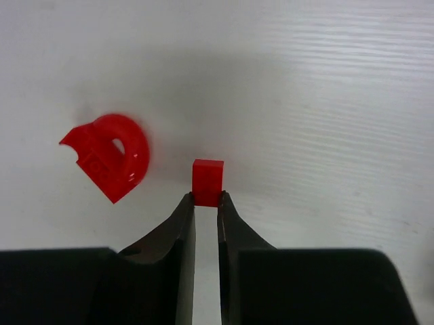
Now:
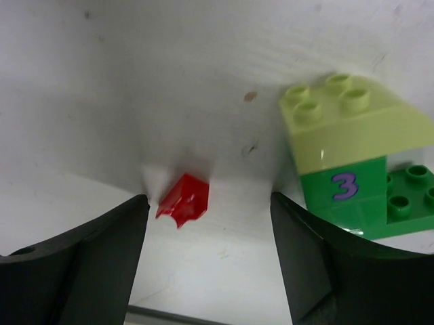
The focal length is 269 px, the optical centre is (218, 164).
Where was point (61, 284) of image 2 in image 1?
on the gripper
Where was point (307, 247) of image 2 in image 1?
on the gripper
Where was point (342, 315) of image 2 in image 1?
on the gripper
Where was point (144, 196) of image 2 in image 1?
on the gripper
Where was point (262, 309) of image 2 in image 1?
out of view
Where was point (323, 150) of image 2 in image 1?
out of view
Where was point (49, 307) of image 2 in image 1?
on the gripper
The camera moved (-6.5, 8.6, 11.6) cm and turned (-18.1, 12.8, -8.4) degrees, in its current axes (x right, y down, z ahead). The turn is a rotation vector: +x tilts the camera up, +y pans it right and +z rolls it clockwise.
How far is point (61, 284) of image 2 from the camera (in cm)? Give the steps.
In image 1: it moves with the camera, so can't triangulate
Depth by eye ≈ 6.7 cm
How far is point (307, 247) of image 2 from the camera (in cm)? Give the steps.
In image 1: it moves with the camera, so can't triangulate
Depth by eye ≈ 8.7 cm
